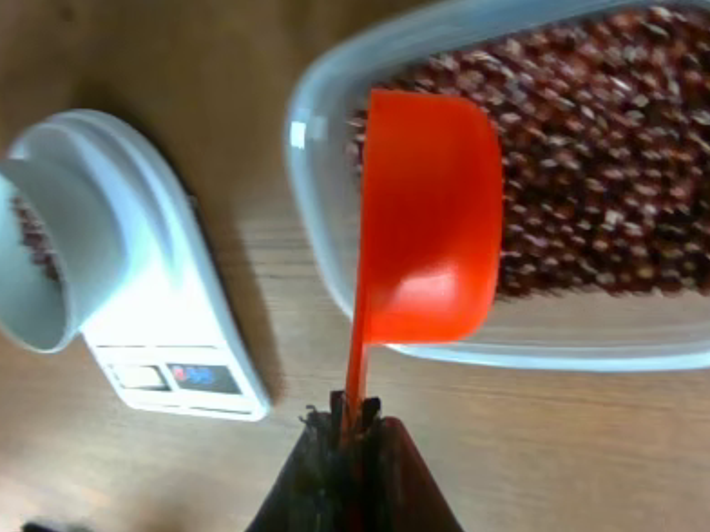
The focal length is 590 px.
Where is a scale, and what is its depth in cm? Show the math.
Pixel: (163, 341)
Opposite edges: (72, 110), (196, 415)
Size in pixels = √((196 − 72)² + (415 − 110)²) = 329 px
Physical size ≈ 22.3 cm
Depth = focal length × physical size / size in pixels = 590 × 22.3 / 329 = 40.0 cm
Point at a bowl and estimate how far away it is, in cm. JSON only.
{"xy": [594, 332], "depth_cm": 19.0}
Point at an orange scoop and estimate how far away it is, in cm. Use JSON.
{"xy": [433, 180], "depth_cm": 10.7}
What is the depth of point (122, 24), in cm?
34.1
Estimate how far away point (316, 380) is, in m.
0.364
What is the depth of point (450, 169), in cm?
10.8
